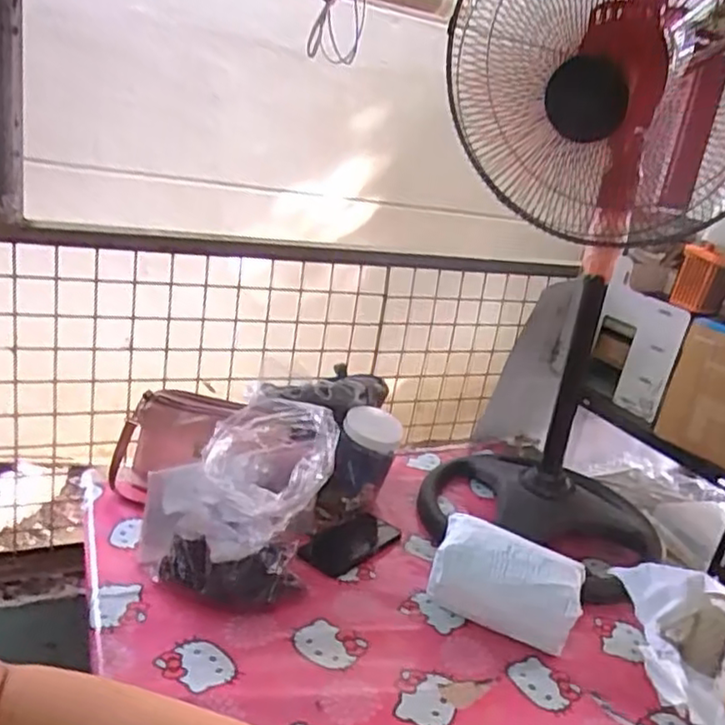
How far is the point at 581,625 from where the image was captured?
2.939 feet

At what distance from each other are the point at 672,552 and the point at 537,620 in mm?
435

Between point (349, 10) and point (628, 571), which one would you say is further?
point (349, 10)

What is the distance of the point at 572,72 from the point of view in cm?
74.9

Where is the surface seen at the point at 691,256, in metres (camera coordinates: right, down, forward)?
(0.591, -0.191, 1.199)

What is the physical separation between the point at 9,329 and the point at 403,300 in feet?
2.135

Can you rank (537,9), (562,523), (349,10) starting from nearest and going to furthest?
1. (537,9)
2. (562,523)
3. (349,10)

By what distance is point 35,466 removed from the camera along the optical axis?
1.056m

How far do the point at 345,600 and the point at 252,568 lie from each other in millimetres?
145

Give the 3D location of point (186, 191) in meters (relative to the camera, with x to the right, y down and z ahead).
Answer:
(-0.627, -0.609, 2.371)

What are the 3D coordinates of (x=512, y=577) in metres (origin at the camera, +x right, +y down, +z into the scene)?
(0.190, 0.272, 0.841)

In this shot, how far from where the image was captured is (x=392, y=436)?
41.55 inches

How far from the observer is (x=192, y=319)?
3.515 ft

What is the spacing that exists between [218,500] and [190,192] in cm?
181.2

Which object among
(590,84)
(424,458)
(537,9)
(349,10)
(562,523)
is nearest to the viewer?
(590,84)

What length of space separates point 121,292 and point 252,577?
47.6cm

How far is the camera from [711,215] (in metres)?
0.811

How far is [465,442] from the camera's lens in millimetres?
1417

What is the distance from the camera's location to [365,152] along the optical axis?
2.239m

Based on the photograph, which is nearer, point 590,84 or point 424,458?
point 590,84

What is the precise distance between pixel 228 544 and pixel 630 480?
1025mm

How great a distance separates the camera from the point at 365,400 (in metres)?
1.074

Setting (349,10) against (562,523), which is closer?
(562,523)
